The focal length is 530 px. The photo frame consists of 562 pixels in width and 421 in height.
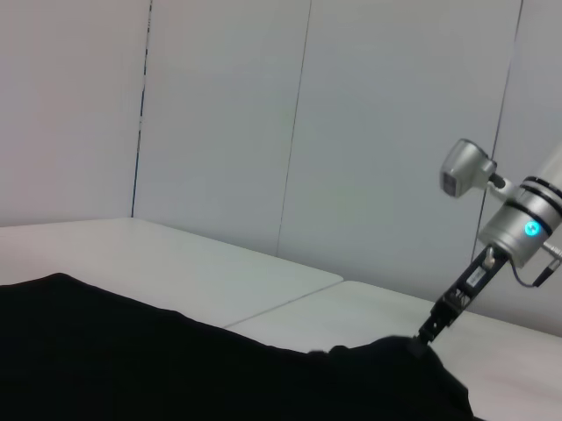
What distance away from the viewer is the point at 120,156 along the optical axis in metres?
1.166

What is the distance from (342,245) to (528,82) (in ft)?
1.344

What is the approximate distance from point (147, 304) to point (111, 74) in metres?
0.594

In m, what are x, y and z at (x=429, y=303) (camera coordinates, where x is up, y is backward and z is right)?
(-0.149, -0.894, 0.258)

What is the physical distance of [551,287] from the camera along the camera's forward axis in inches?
33.26

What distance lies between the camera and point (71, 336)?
22.44 inches

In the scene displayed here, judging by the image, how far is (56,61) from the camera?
1017 millimetres

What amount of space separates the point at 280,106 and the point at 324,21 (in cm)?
17.4

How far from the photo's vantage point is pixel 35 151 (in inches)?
40.34

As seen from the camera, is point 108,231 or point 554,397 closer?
point 554,397

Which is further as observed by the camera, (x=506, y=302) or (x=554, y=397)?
(x=506, y=302)

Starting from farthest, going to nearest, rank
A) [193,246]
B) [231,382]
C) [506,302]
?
[193,246] → [506,302] → [231,382]

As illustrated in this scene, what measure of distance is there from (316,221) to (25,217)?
561mm

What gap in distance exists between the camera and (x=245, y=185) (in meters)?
1.093

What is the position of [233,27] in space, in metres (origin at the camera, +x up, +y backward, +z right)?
(0.373, -1.074, -0.083)

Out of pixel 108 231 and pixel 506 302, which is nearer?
pixel 506 302

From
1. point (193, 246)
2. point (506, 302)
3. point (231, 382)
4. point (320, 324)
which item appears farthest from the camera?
point (193, 246)

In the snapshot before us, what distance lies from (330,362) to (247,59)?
0.690m

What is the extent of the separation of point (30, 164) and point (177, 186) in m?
0.292

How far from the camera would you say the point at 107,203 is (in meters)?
1.168

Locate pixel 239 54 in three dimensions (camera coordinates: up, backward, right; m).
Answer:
(0.318, -1.073, -0.071)

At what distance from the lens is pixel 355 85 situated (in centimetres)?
97.3

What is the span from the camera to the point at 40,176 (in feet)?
3.423
